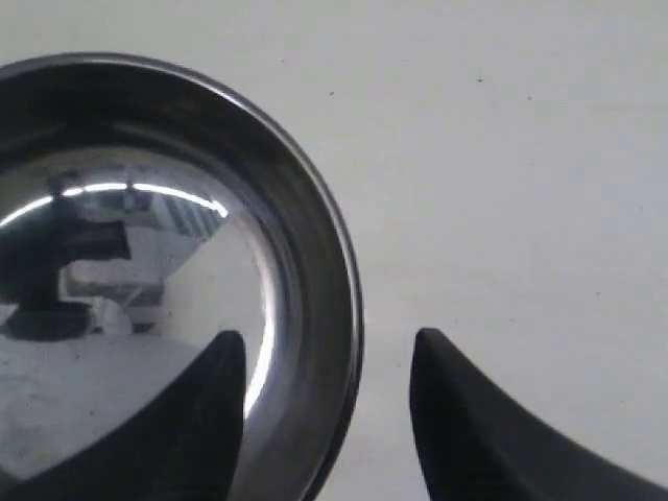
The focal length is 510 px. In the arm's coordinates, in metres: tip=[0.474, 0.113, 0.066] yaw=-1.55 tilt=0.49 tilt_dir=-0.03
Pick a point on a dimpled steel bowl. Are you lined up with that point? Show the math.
Dimpled steel bowl: pixel (112, 162)
Where the gripper would land: (322, 342)
Error right in the picture ≈ -0.065 m
Error up in the picture ≈ 0.055 m
Picture right, in the arm's axes = (cos(yaw), sin(yaw)) = (cos(-1.55), sin(-1.55)) = (0.021, -1.000)
Picture up, in the arm's axes = (-sin(yaw), cos(yaw)) = (1.000, 0.021)
Move = error right × picture right + error up × picture up = -0.065 × (0.021, -1.000) + 0.055 × (1.000, 0.021) = (0.054, 0.066) m
Target = tip + move = (0.474, 0.113) + (0.054, 0.066) = (0.528, 0.179) m
Distance to move = √(0.054² + 0.066²) = 0.085 m
Lined up (within 0.02 m)? 0.085 ≥ 0.02, so no
